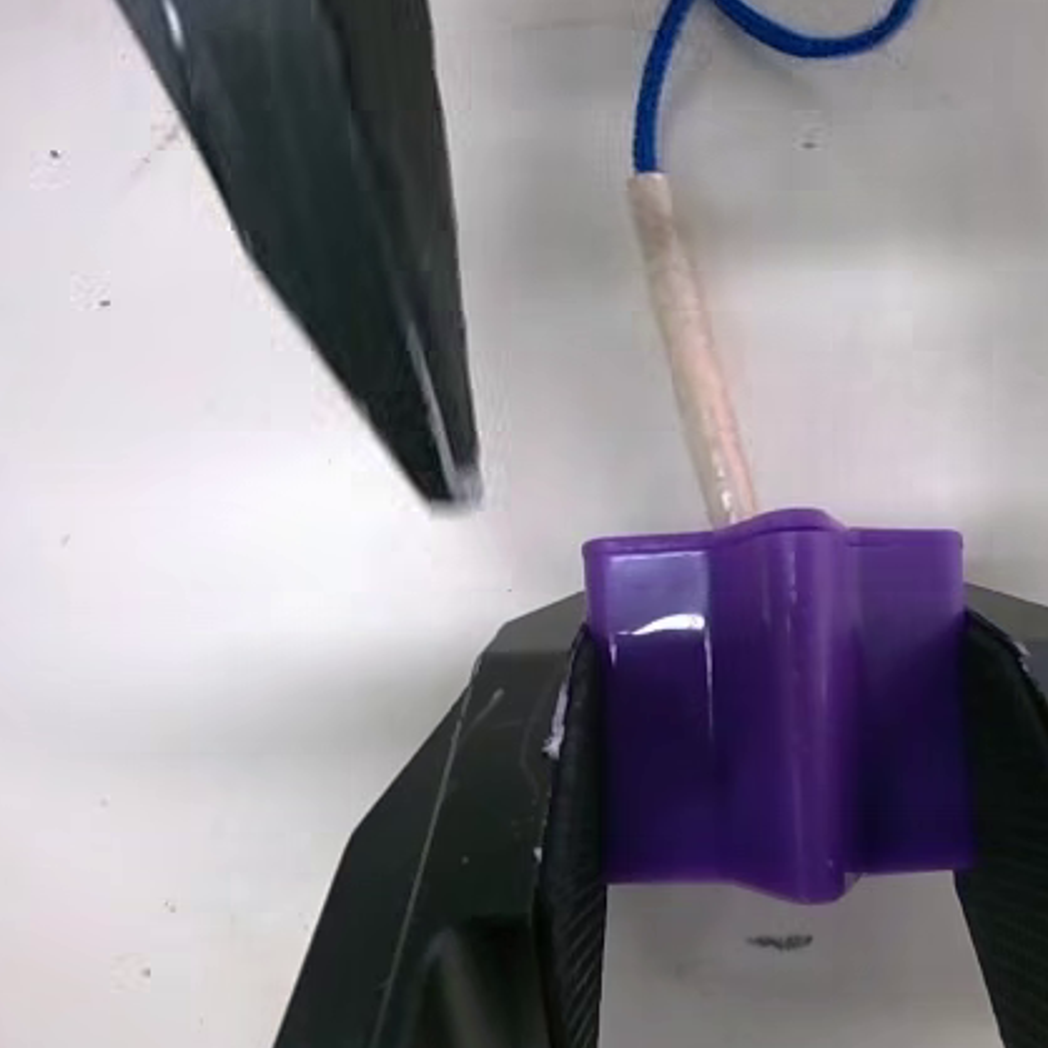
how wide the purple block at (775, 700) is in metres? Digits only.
0.029
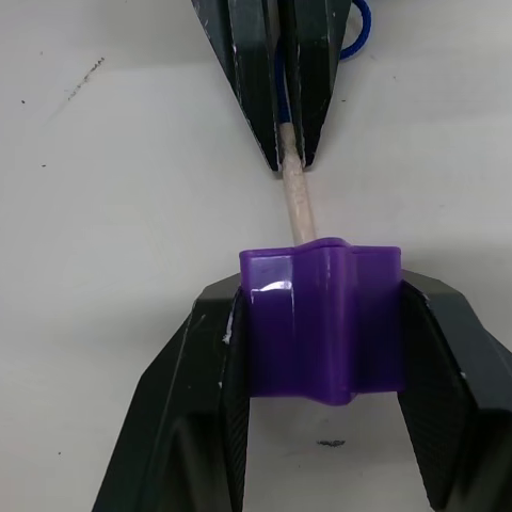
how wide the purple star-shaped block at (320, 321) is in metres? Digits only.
0.029
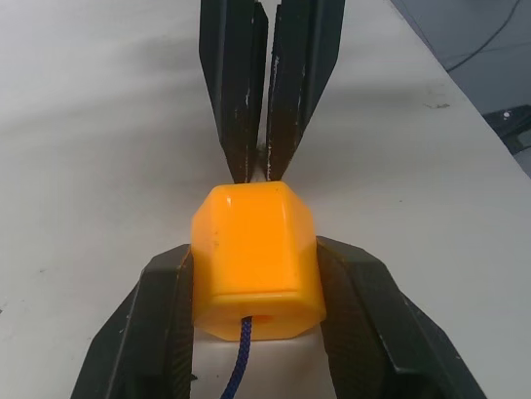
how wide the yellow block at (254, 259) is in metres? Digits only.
0.028
